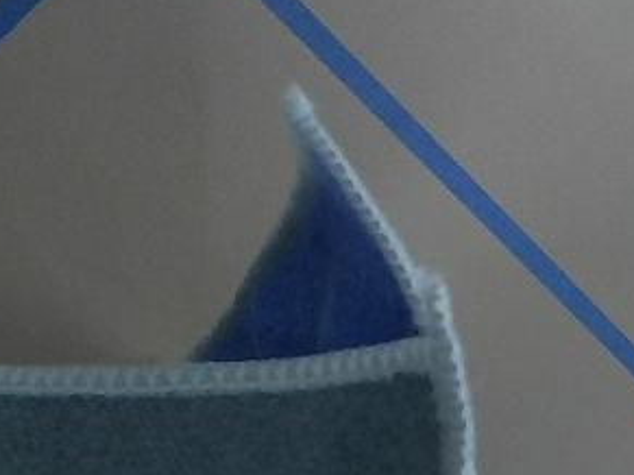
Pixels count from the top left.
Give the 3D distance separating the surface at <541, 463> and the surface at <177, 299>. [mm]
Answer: Roughly 190 mm.
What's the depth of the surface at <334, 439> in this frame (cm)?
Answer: Roughly 24.5 cm.
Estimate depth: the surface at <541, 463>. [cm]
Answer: Roughly 46.4 cm.
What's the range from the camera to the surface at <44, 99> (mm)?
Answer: Roughly 347 mm.
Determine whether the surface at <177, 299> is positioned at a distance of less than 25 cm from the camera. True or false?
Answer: False.
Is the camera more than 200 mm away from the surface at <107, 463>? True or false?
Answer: True.
